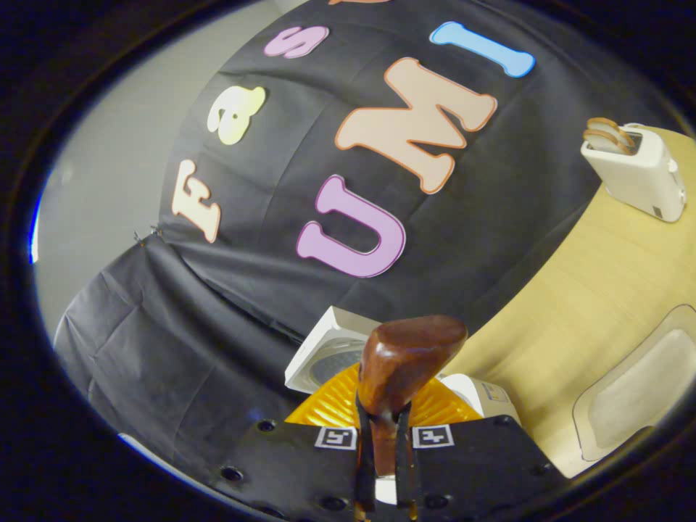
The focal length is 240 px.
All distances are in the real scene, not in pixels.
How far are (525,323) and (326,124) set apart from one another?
74.9 centimetres

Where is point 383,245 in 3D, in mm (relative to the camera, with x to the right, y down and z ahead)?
(95, -48, 623)

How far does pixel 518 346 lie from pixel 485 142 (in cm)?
56.4

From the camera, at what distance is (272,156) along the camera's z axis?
58.2 centimetres

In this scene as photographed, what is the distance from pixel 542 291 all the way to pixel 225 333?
0.925 m

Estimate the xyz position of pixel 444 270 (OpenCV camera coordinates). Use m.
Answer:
(0.270, 0.030, 0.608)

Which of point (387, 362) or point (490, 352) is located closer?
point (387, 362)

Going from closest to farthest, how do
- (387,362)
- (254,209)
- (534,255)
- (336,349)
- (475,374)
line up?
(387,362), (336,349), (475,374), (534,255), (254,209)

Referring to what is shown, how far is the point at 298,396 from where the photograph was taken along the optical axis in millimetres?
652

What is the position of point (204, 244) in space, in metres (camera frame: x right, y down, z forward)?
(-0.574, -0.076, 0.788)

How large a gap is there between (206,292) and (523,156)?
1.146m

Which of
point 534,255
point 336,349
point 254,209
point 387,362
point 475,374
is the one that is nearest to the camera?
point 387,362

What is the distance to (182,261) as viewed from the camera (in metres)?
0.818

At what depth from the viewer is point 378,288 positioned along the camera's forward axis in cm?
68.5

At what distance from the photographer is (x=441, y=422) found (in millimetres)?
69

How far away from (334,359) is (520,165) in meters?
0.642

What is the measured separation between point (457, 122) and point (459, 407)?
0.614 meters

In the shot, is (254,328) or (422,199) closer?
(422,199)

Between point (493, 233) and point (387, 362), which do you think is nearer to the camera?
point (387, 362)

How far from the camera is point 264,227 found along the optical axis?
0.689m

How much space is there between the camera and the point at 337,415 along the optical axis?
0.265ft

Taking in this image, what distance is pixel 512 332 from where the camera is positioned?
16.83 inches

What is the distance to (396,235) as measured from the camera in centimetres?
60.3
